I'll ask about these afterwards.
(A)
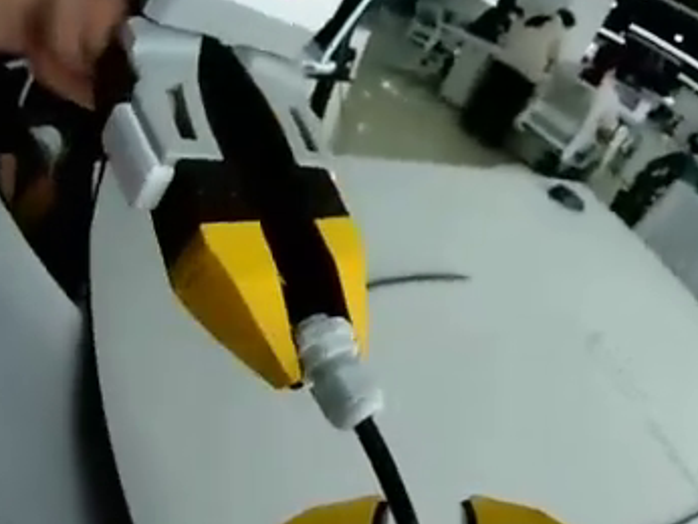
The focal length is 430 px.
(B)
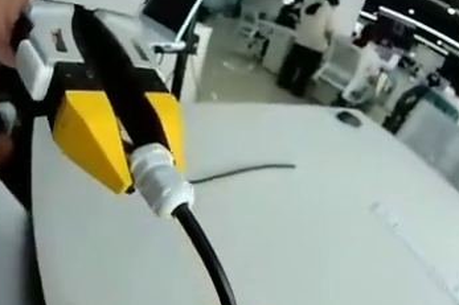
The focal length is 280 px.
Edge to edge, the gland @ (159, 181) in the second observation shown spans 0.7 inches.
